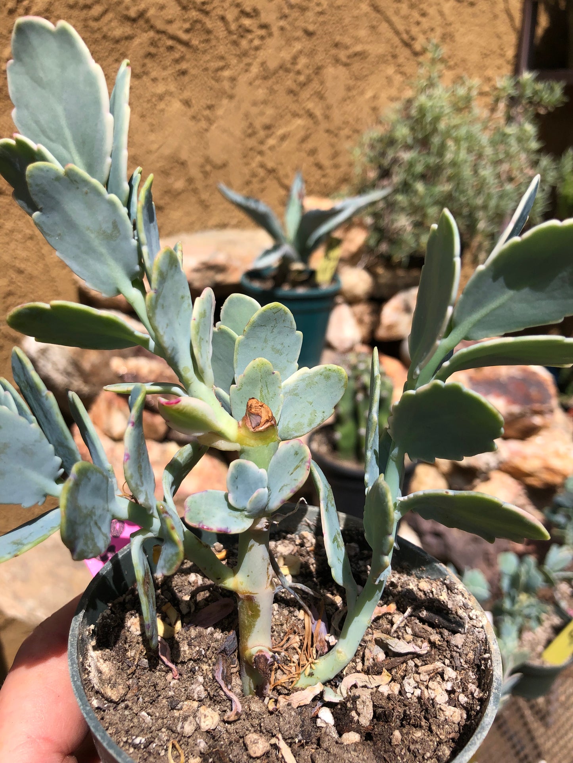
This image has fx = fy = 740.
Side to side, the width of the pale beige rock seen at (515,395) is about 12.0 cm.
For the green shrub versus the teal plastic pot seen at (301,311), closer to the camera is the teal plastic pot.
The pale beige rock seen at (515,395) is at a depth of 85.0 cm.
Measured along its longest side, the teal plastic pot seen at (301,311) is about 11.4 cm.
